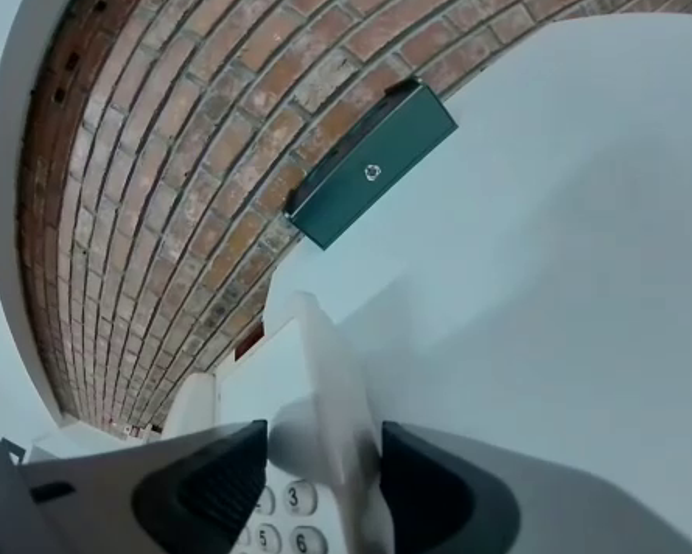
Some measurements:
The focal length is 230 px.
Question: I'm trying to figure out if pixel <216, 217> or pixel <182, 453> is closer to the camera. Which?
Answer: pixel <182, 453>

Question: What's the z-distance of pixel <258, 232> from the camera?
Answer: about 47.1 cm

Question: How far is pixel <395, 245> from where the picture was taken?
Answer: about 24.7 cm

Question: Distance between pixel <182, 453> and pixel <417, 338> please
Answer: about 16.4 cm

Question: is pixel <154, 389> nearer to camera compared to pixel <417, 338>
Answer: no

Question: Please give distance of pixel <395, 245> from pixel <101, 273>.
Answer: about 74.0 cm

